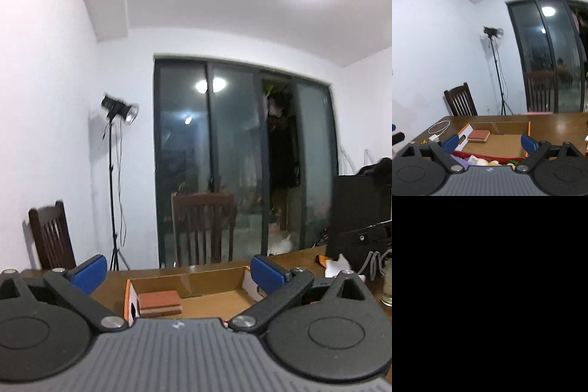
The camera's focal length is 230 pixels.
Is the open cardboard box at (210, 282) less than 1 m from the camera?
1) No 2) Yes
2)
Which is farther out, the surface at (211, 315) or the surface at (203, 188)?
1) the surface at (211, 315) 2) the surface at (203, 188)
2)
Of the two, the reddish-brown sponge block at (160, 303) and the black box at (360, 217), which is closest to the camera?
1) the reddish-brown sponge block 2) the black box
1)
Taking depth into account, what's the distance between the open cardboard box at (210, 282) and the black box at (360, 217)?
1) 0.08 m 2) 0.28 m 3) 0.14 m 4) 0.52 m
4)
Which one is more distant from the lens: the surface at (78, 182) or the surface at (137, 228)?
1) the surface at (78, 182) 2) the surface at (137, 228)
2)
